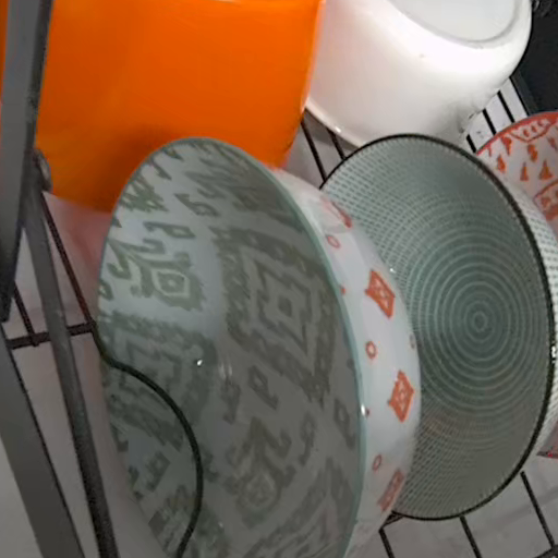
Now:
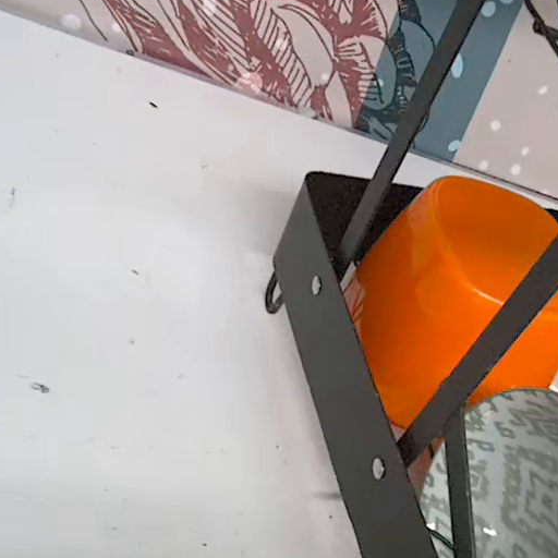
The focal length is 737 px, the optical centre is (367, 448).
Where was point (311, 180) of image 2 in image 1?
out of view
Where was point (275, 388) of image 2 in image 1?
out of view
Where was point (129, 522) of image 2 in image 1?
out of view
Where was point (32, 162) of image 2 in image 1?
out of view
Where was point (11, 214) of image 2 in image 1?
out of view
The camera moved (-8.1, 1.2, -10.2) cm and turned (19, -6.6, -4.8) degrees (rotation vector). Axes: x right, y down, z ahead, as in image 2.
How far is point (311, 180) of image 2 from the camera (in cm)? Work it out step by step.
In image 1: out of view, so can't triangulate
Depth by eye: about 36.0 cm
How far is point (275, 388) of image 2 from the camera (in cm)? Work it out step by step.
In image 1: out of view, so can't triangulate
Depth by eye: about 37.7 cm
